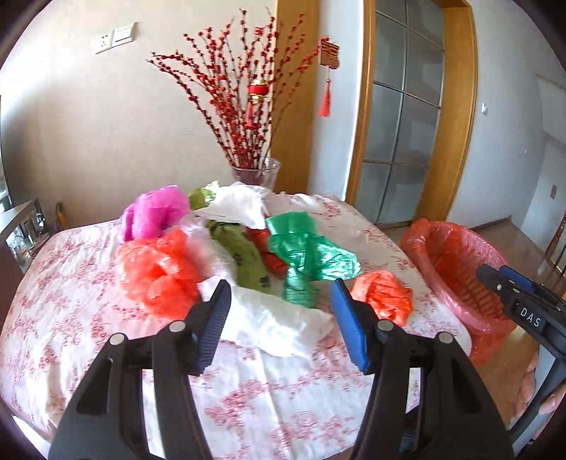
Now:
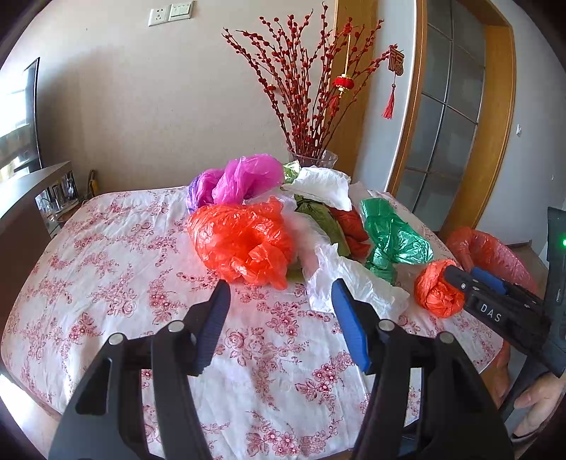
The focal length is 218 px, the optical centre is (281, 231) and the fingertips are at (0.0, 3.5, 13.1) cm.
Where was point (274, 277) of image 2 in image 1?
[167, 311]
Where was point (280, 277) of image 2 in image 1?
[174, 310]
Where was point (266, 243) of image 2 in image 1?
[167, 277]
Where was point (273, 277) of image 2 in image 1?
[166, 311]
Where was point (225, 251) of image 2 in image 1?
[138, 286]
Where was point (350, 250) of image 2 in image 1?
[268, 270]
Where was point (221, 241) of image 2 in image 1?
[135, 277]
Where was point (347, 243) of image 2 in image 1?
[264, 264]
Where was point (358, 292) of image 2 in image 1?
[254, 322]
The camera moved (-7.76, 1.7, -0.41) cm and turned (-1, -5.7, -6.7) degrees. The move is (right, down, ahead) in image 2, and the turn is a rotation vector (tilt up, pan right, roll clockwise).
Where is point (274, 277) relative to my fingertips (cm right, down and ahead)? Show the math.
In image 1: (167, 311)
Lens distortion: too large to triangulate
Depth by eye ≈ 16.5 cm
Right of the camera = (x - centre x) · depth / focal length = (274 - 281) · 16.5 / 218 = -0.5 cm
Down from the camera = (y - centre y) · depth / focal length = (277 - 231) · 16.5 / 218 = 3.5 cm
Offset = (right, down, depth) - fingertips = (-0.5, 3.5, 16.5) - (0.0, 3.5, 13.1) = (-0.5, 0.0, 3.4) cm
Between the fingers? no
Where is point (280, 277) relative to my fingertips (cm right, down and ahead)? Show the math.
In image 1: (174, 310)
Lens distortion: too large to triangulate
Depth by eye ≈ 17.0 cm
Right of the camera = (x - centre x) · depth / focal length = (280 - 281) · 17.0 / 218 = -0.1 cm
Down from the camera = (y - centre y) · depth / focal length = (277 - 231) · 17.0 / 218 = 3.6 cm
Offset = (right, down, depth) - fingertips = (-0.1, 3.6, 17.0) - (0.0, 3.5, 13.1) = (-0.1, 0.1, 3.9) cm
Between the fingers? no
